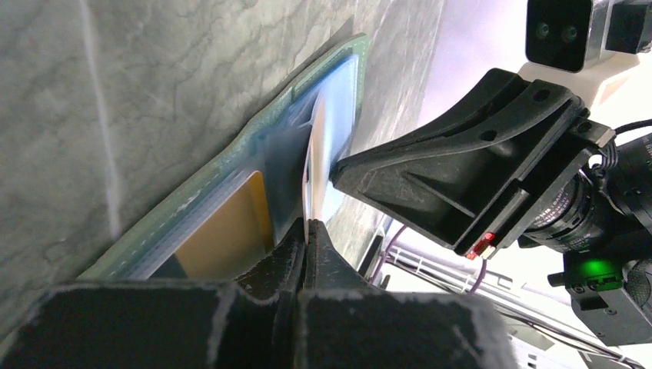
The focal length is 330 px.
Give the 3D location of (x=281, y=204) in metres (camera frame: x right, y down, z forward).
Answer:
(-0.019, 0.008, 0.144)

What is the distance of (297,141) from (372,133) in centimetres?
13.7

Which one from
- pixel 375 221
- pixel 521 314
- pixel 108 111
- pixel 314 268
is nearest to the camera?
pixel 108 111

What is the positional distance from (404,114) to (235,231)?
286 mm

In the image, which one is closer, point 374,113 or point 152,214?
point 152,214

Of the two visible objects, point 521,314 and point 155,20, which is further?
point 521,314

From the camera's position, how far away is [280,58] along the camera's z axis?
0.11 metres

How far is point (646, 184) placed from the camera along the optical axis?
19.1cm

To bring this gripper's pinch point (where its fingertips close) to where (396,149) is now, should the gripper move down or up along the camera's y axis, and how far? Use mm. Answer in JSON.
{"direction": "up", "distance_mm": 37}

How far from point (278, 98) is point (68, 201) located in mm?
71

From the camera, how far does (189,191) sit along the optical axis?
3.49 inches

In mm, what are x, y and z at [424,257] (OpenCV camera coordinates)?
(235, 166, 781)

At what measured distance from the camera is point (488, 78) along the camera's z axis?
0.646ft

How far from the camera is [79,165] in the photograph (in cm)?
6.3

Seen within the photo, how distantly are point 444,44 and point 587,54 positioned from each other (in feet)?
0.95

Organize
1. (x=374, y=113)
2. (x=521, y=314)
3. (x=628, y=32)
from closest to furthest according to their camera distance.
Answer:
(x=628, y=32)
(x=374, y=113)
(x=521, y=314)

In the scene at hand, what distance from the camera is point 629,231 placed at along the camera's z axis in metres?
0.23

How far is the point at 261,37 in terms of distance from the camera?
3.88 inches

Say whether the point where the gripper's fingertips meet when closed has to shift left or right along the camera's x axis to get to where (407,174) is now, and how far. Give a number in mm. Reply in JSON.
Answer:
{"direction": "right", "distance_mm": 49}

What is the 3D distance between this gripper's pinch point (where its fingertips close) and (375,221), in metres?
0.30

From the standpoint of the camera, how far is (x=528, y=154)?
170 millimetres

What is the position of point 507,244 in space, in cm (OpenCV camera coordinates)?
(10.3, 3.3, 18.7)

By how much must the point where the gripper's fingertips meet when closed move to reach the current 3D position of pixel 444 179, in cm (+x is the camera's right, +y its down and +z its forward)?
(7.1, -2.1, 3.2)

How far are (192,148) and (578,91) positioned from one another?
20.3cm

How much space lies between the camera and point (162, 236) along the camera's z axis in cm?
8.4

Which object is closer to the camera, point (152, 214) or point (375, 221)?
point (152, 214)

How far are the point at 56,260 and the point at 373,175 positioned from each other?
13.3 cm
